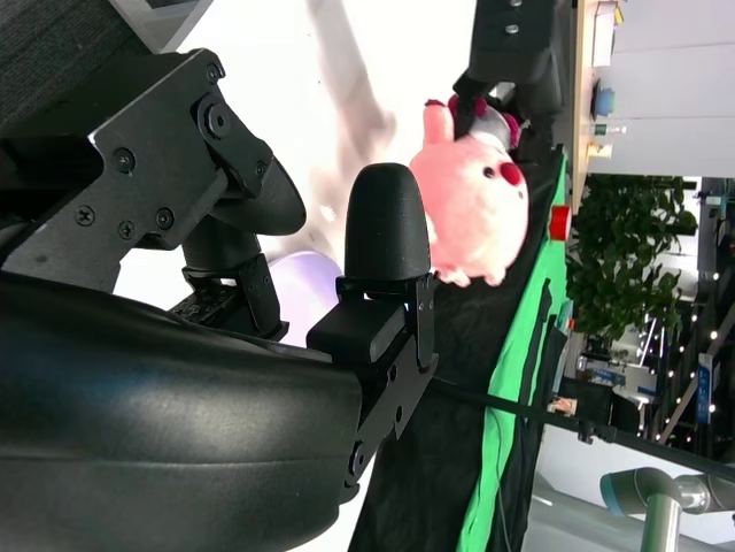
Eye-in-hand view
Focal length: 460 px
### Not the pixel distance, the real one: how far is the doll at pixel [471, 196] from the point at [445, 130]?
~7.1 cm

